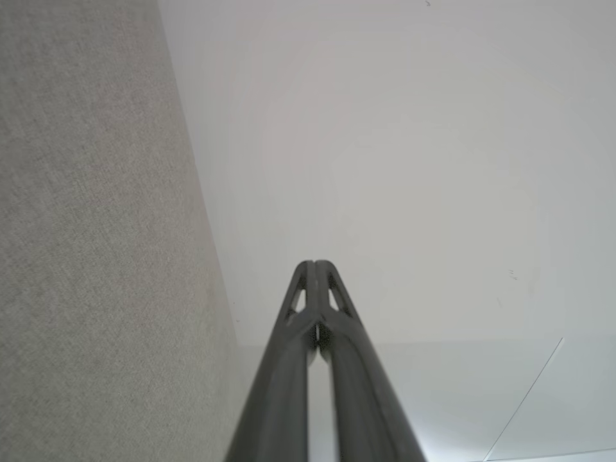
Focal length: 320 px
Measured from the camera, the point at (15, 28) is fifteen centimetres away.
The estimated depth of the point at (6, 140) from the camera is fifteen centimetres.
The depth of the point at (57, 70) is eighteen centimetres.
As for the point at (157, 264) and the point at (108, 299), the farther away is the point at (157, 264).
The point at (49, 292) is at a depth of seventeen centimetres.
